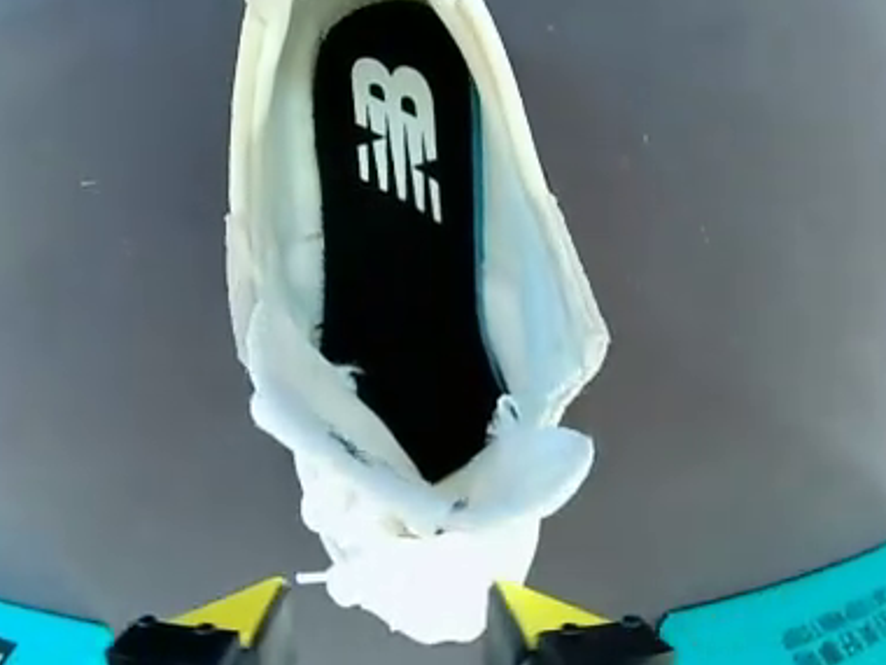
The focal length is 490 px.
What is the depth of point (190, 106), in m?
0.181
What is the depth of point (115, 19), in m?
0.161
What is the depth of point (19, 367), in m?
0.231
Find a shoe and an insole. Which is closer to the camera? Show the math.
Shoe: pixel (423, 332), depth ≈ 17.8 cm
Insole: pixel (390, 87), depth ≈ 14.1 cm
Depths: 14.1 < 17.8
Closer to the camera: insole
